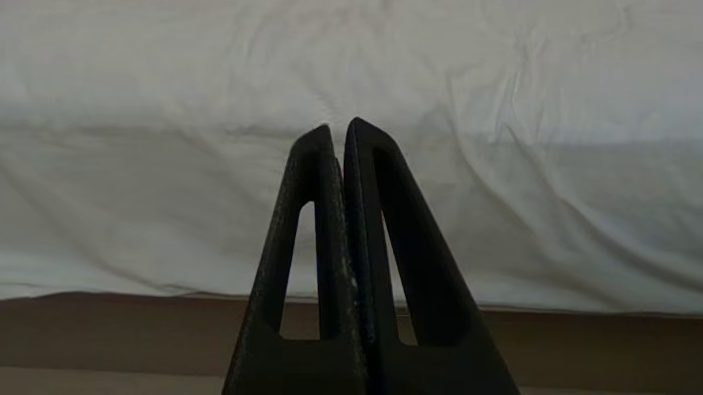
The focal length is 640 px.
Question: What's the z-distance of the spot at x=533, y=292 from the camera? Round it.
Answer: Depth: 0.75m.

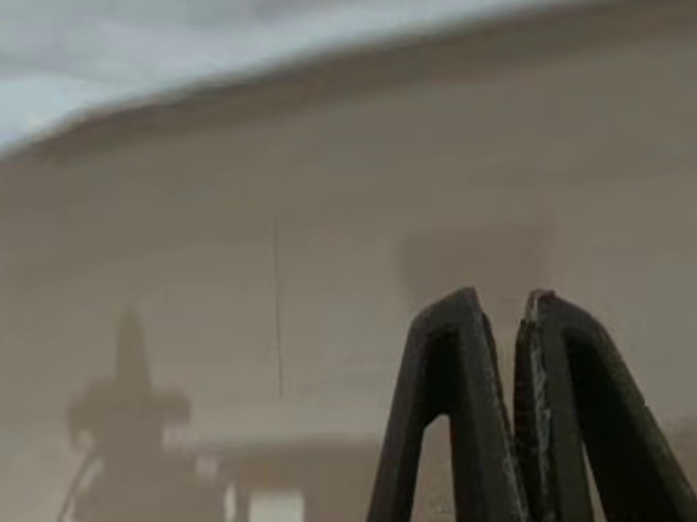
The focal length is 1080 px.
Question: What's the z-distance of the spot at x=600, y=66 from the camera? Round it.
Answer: Depth: 1.12m.

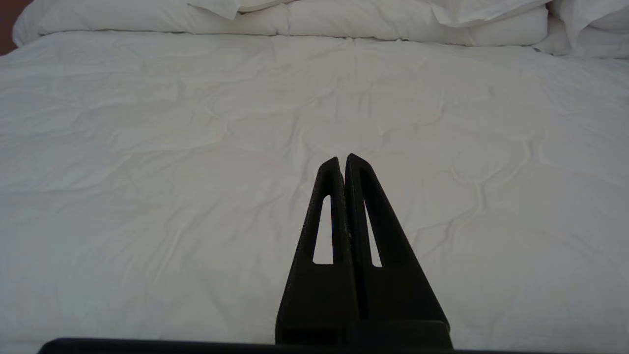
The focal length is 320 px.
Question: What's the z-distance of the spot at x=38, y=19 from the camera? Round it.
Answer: Depth: 0.93m.

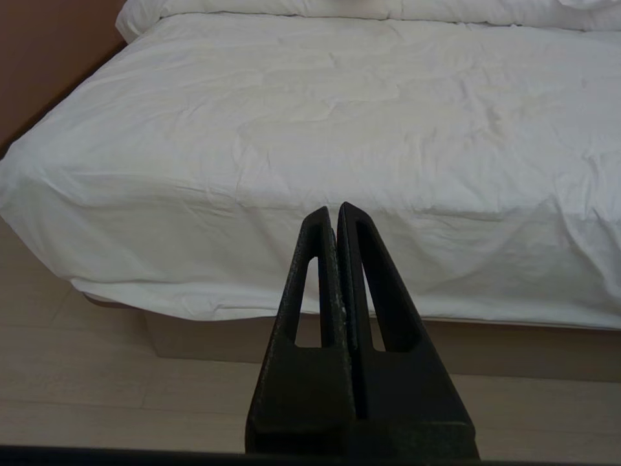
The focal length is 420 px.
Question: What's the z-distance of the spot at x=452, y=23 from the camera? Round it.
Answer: Depth: 1.36m.

